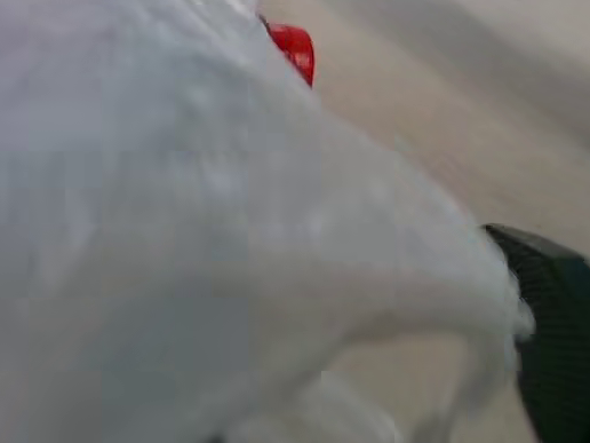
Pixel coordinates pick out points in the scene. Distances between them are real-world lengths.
The Euclidean distance from pixel x=343, y=92 to pixel x=543, y=255 measures 13 cm.
The Euclidean distance from pixel x=52, y=418 to pixel x=561, y=219 measures 20 cm.
The Euclidean distance from pixel x=558, y=174 to pixel x=550, y=274 measures 16 cm.
